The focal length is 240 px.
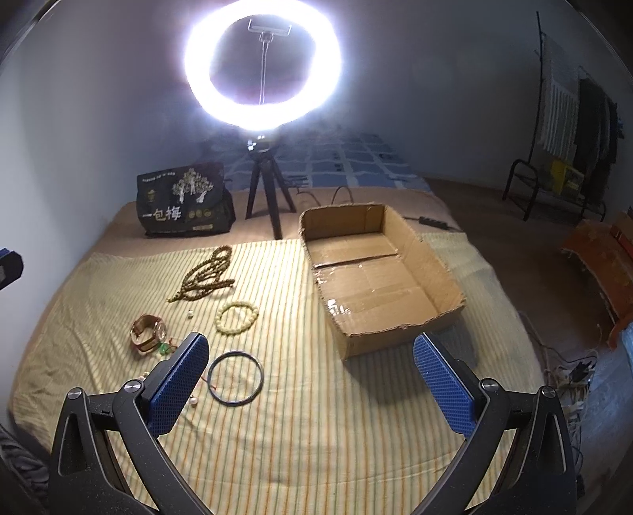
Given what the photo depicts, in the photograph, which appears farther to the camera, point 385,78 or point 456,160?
point 456,160

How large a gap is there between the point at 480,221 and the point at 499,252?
0.311 meters

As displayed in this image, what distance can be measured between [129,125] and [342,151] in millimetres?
908

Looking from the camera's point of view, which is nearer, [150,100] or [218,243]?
[218,243]

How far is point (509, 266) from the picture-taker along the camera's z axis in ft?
2.897

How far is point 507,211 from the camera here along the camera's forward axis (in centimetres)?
130.2

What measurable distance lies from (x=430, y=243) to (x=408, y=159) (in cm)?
146.1

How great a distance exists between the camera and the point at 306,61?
310mm

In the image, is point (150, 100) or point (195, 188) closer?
point (195, 188)

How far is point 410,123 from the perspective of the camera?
4.674 feet

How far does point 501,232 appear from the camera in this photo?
1.095 meters

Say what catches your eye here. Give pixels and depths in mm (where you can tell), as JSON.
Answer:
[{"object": "pale bead bracelet", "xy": [236, 316]}, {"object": "dark bangle", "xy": [236, 379]}, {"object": "black snack bag", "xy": [184, 203], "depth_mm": 461}, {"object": "long brown bead string", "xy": [205, 275]}, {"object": "brown-strap watch", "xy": [148, 331], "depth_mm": 299}, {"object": "tripod", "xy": [263, 60], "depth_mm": 298}]

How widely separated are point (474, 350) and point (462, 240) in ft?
0.873

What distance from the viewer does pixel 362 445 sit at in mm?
193

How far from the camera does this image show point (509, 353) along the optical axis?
0.822 ft

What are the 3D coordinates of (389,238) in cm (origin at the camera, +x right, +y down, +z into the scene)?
(14.7, -4.6, 43.8)

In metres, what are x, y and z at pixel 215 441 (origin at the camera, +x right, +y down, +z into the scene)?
(-0.101, 0.190, 0.193)

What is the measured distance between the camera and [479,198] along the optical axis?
4.706 feet
